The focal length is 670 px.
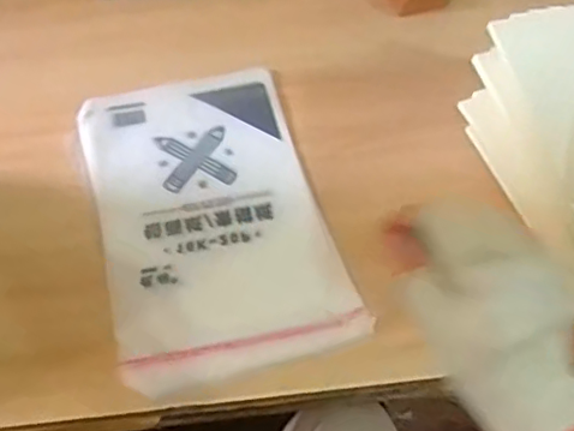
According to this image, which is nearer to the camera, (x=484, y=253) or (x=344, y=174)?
(x=484, y=253)

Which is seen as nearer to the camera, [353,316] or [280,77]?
[353,316]

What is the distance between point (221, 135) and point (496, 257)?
0.379m

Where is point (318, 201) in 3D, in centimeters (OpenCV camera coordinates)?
(3.0, -1.4, 65.7)

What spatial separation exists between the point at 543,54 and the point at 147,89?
0.386 meters

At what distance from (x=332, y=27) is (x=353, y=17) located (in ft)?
0.094

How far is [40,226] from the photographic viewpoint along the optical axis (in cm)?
60.4

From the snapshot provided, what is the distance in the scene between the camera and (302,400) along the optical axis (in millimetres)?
574

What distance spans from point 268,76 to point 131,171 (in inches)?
7.39

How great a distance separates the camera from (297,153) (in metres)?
0.677

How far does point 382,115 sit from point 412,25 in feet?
0.440

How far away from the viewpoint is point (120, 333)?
0.569m

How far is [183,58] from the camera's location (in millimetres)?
759

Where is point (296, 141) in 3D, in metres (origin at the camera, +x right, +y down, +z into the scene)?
(0.008, -0.076, 0.686)

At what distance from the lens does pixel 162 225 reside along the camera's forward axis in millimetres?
624

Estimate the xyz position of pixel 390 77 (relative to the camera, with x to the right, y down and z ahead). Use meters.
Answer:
(0.113, -0.153, 0.749)

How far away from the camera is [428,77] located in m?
0.741

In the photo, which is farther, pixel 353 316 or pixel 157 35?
pixel 157 35

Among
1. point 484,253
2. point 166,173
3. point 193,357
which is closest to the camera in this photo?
point 484,253

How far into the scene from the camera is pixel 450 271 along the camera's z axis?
0.374 metres

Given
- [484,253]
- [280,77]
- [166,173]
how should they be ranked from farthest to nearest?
1. [280,77]
2. [166,173]
3. [484,253]

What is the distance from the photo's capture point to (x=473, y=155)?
673 mm

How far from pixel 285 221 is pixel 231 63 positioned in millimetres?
231
